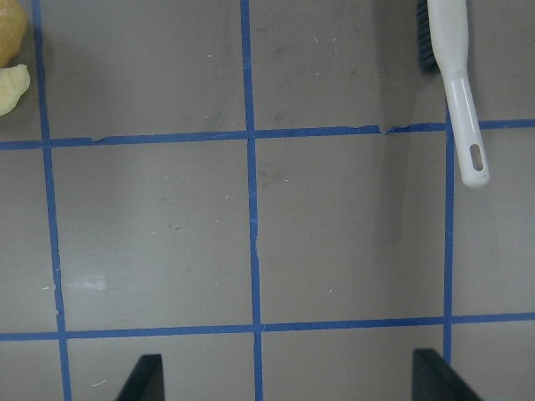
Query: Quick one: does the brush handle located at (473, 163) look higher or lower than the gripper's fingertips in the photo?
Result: In the photo, the brush handle located at (473, 163) appears higher than the gripper's fingertips.
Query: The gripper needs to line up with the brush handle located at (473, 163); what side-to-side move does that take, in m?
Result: Just about 0.205 m right.
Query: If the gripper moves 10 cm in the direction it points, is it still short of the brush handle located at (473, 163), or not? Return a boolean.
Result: True
